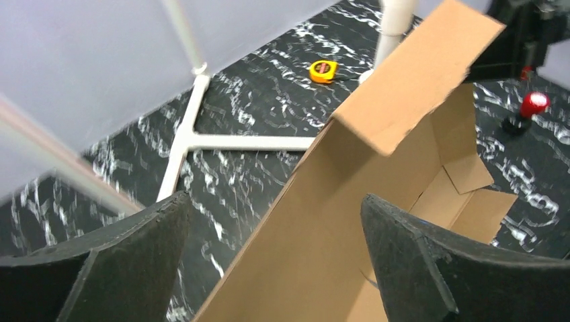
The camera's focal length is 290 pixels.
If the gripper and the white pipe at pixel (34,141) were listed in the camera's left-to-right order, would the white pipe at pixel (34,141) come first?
yes
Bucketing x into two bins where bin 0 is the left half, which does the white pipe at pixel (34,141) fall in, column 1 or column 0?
column 0
